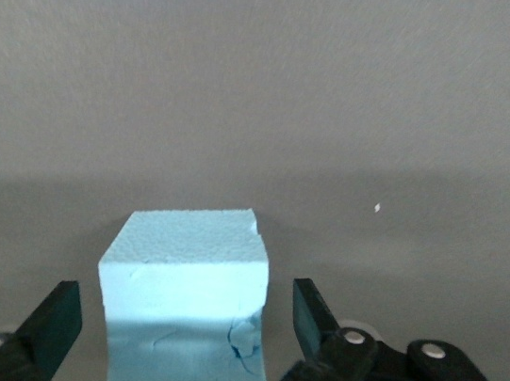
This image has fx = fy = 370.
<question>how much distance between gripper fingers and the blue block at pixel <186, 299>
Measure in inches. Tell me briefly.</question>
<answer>Close to 1.5 inches.</answer>
